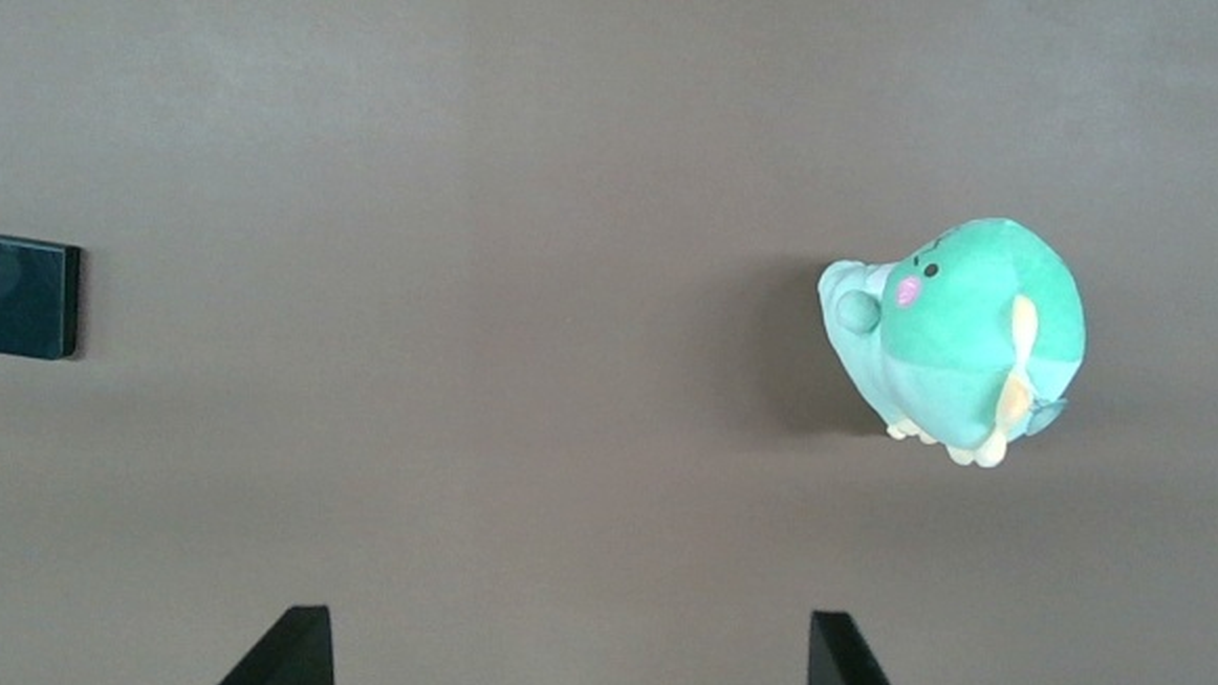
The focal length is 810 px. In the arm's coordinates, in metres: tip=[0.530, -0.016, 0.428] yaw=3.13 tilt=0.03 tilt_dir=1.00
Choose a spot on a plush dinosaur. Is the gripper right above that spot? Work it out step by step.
Plush dinosaur: pixel (963, 338)
Where the gripper would land: (622, 332)
Error right in the image ≈ 0.179 m
Error up in the image ≈ 0.021 m
Image right, in the arm's axes = (cos(yaw), sin(yaw)) = (cos(3.13), sin(3.13)) = (-1.000, 0.012)
Image up, in the arm's axes = (-sin(yaw), cos(yaw)) = (-0.012, -1.000)
Move = error right × image right + error up × image up = 0.179 × (-1.000, 0.012) + 0.021 × (-0.012, -1.000) = (-0.179, -0.019) m
Goal = tip + move = (0.530, -0.016) + (-0.179, -0.019) = (0.351, -0.035) m
Distance to move = √((-0.179)² + (-0.019)²) = 0.180 m
Lined up (within 0.02 m)? 0.180 ≥ 0.02, so no
